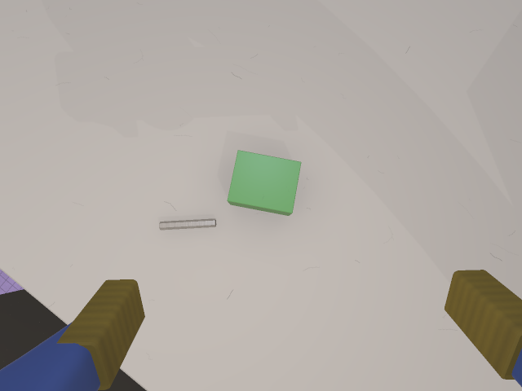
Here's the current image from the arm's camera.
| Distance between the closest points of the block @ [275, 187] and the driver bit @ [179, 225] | 1.5 cm |
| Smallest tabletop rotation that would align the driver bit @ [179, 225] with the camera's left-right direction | 3° |
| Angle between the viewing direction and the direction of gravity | 8° |
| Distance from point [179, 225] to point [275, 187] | 7.5 cm |
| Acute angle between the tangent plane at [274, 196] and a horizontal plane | 0° |
